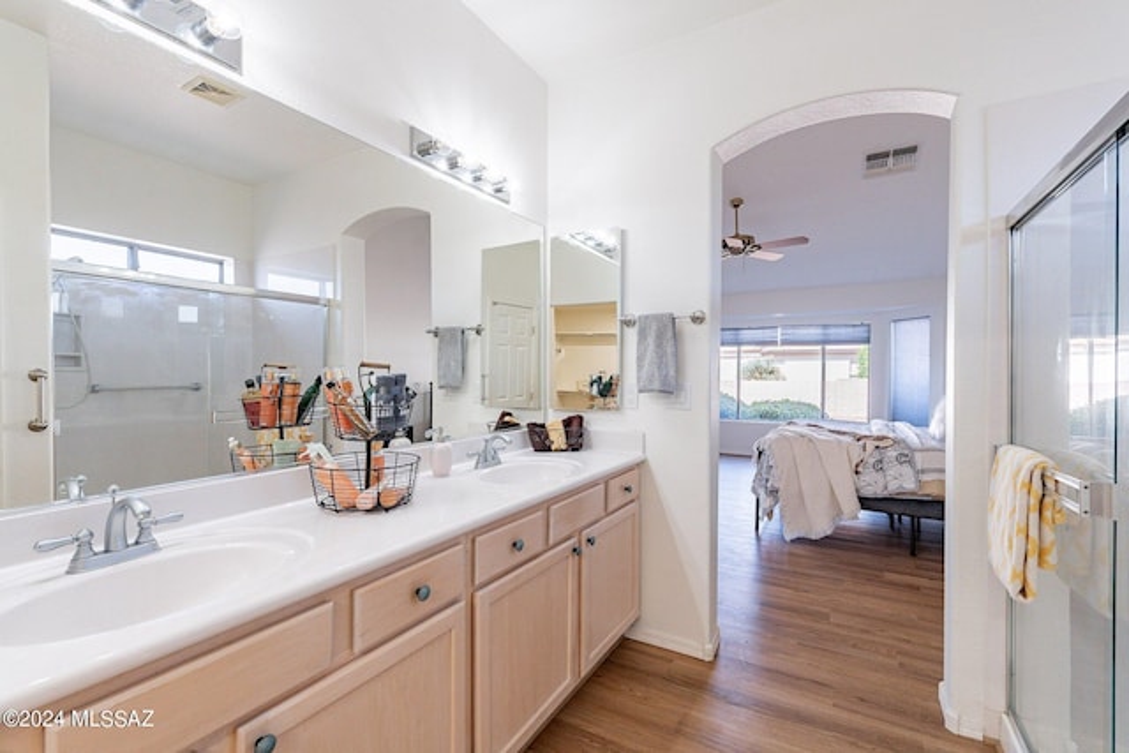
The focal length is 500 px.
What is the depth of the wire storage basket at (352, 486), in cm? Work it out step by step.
Edge pixels: (310, 481), (416, 477)
Real size ≈ 30.3 cm
Size in the image = sqrt((416 - 310)^2 + (481 - 477)^2) = 106 px
Distance = focal length * real size / size in the image = 500 * 30.3 / 106 = 142.9 cm
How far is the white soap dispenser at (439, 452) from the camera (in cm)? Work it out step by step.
Edge pixels: (441, 427), (441, 477)
Real size ≈ 19.4 cm
Size in the image = 477 - 427 = 50 px
Distance = focal length * real size / size in the image = 500 * 19.4 / 50 = 194.0 cm
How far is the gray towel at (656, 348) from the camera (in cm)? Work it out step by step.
Edge pixels: (655, 313), (657, 394)
Real size ≈ 37.0 cm
Size in the image = sqrt((657 - 655)^2 + (394 - 313)^2) = 81 px
Distance = focal length * real size / size in the image = 500 * 37.0 / 81 = 228.4 cm
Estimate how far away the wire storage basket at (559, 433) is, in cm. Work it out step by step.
Edge pixels: (527, 435), (585, 432)
Real size ≈ 28.5 cm
Size in the image = sqrt((585 - 527)^2 + (435 - 432)^2) = 58 px
Distance = focal length * real size / size in the image = 500 * 28.5 / 58 = 245.7 cm
